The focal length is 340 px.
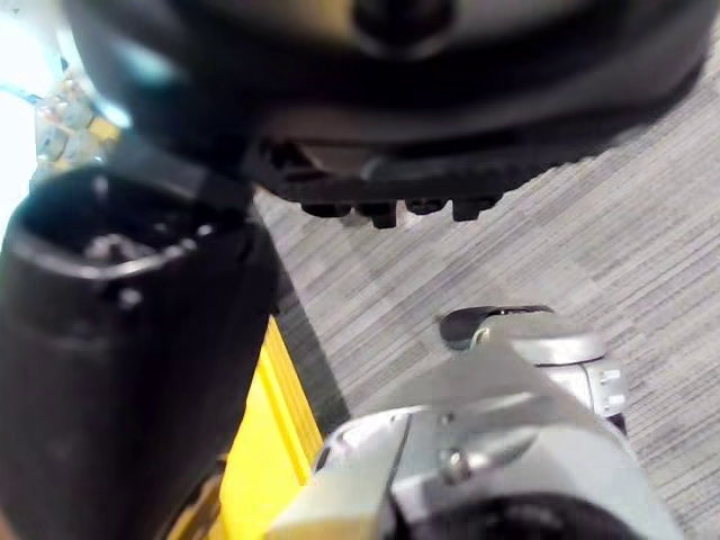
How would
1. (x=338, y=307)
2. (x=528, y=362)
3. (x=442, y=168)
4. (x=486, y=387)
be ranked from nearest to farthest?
(x=442, y=168), (x=486, y=387), (x=528, y=362), (x=338, y=307)

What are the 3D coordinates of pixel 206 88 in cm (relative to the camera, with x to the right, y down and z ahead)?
(-2.2, -2.5, 4.6)

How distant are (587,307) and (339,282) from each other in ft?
1.47

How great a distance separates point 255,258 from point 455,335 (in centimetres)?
58.3

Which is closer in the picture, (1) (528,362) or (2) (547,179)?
(1) (528,362)

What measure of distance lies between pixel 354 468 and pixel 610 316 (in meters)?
0.57

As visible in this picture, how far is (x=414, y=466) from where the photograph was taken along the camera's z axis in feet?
0.28

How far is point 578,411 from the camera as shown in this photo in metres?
0.09

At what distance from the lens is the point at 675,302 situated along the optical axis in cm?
49.8

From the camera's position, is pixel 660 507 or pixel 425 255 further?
pixel 425 255

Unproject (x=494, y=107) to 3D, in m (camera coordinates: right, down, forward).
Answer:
(0.019, -0.025, 0.051)

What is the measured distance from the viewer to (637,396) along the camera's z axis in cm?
49.7

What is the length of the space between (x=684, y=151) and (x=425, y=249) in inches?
16.93

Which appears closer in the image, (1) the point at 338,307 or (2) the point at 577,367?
(2) the point at 577,367

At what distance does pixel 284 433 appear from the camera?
1.603 ft

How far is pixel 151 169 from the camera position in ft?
0.16

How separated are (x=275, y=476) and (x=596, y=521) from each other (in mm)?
517

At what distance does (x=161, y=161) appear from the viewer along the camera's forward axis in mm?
52

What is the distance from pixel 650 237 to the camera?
0.52 meters

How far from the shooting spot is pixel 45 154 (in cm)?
82.7

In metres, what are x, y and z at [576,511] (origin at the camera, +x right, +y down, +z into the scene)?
(0.040, 0.045, 0.065)

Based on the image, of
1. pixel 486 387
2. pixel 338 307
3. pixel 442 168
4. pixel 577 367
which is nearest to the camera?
pixel 442 168

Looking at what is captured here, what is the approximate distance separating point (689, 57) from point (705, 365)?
615 millimetres
